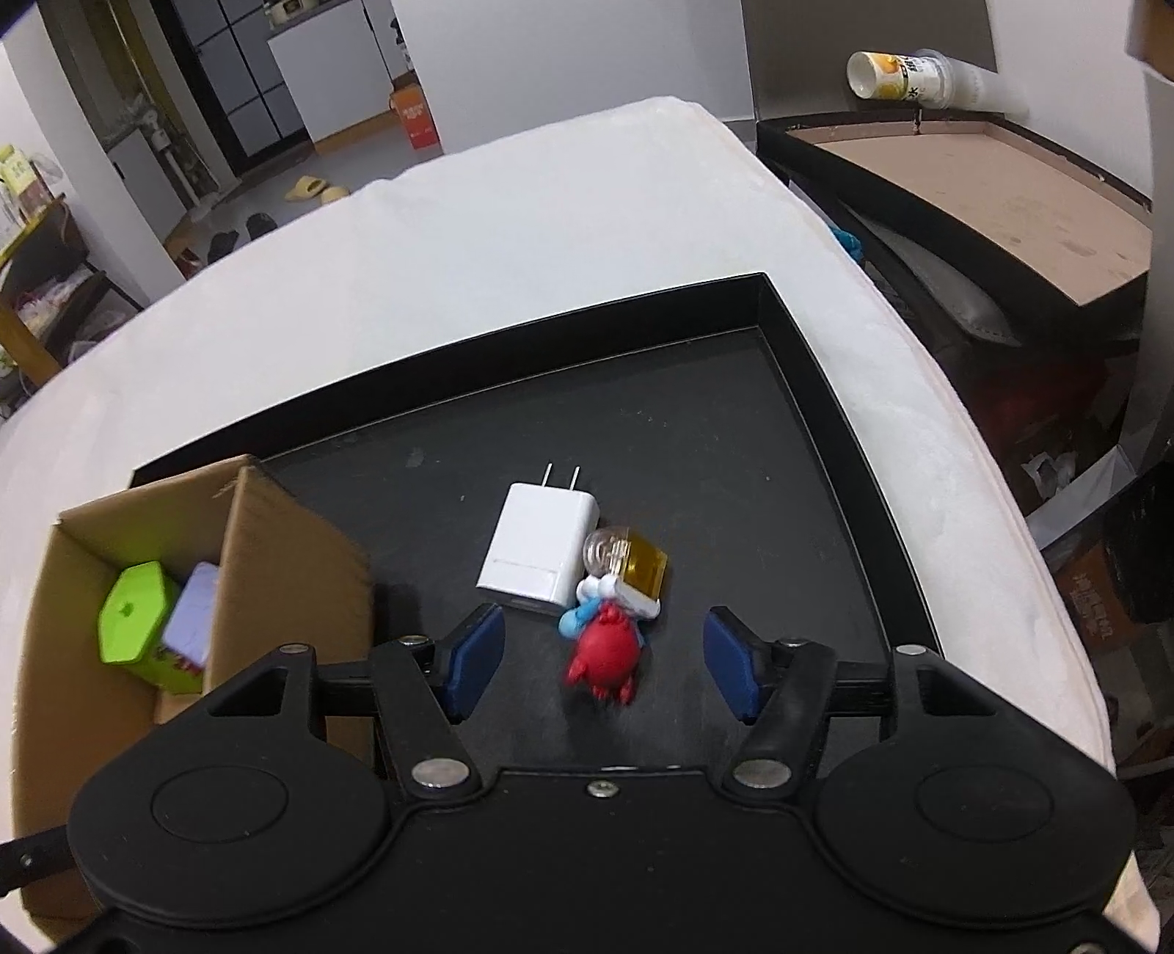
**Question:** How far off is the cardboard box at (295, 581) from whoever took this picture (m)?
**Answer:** About 0.149 meters.

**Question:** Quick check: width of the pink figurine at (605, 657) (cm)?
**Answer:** Probably around 2.0 centimeters.

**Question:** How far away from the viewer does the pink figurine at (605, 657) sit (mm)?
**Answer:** It's 162 millimeters away.

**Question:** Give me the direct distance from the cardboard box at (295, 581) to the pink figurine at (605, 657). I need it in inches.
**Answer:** That's roughly 3.9 inches.

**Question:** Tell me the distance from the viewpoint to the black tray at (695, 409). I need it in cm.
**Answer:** Looks like 23.0 centimeters.

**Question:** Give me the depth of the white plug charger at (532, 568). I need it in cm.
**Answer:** The white plug charger at (532, 568) sits about 18.6 centimeters away.

